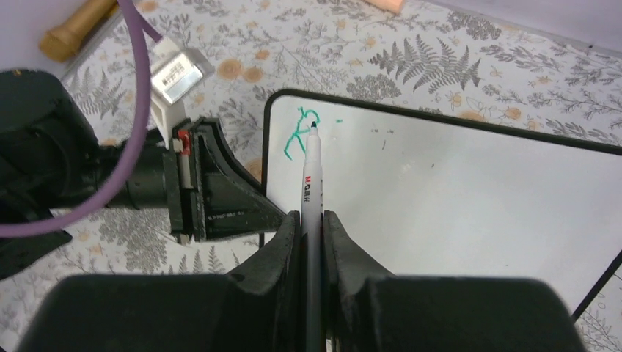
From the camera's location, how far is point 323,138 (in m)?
0.263

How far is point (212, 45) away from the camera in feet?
1.677

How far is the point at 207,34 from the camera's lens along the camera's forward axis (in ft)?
1.705

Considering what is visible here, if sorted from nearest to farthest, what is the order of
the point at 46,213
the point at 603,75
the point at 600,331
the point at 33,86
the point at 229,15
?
the point at 33,86
the point at 46,213
the point at 600,331
the point at 603,75
the point at 229,15

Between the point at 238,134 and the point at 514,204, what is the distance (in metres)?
0.342

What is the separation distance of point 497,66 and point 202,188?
42.8 cm

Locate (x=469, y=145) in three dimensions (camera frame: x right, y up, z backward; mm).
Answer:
(115, 25, -234)

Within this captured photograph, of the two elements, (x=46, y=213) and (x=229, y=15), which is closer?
(x=46, y=213)

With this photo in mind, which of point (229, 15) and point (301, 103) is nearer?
point (301, 103)

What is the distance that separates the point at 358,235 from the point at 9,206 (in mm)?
267

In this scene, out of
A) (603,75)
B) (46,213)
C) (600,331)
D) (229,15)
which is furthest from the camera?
(229,15)

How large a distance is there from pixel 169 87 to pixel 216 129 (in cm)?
6.2

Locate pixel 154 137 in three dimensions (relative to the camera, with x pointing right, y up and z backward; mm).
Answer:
(-135, 36, -268)

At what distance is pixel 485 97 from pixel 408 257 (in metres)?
0.270

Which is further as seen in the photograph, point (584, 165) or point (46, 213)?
point (46, 213)

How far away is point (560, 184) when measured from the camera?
23.0cm

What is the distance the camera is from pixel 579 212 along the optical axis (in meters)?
0.236

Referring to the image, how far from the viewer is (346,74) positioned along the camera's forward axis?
1.521ft

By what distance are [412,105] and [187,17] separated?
408mm

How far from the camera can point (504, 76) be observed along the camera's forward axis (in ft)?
1.426

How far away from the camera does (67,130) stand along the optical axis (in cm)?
21.4

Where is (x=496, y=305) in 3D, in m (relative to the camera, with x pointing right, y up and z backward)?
(0.021, -0.014, -0.036)

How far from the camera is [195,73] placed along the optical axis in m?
0.231
